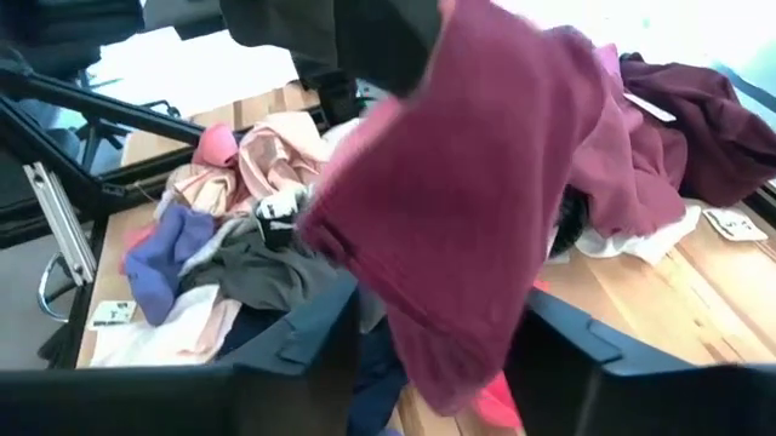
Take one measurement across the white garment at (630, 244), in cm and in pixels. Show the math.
True span ≈ 10.7 cm
Edge pixels: (587, 255), (695, 228)
Apparent span = √((695 − 587)² + (255 − 228)²) = 111 px
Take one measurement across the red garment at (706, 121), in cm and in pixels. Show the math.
True span ≈ 15.6 cm
Edge pixels: (674, 63), (747, 194)
Apparent span = √((747 − 674)² + (194 − 63)²) = 150 px
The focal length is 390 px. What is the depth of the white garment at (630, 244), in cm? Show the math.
Distance from the camera = focal length × true span / apparent span = 390 × 10.7 / 111 = 37.6 cm
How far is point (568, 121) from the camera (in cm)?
7.0
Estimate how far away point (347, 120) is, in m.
0.546
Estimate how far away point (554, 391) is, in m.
0.071
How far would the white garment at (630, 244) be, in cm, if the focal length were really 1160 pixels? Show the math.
Distance from the camera = focal length × true span / apparent span = 1160 × 10.7 / 111 = 111.8 cm
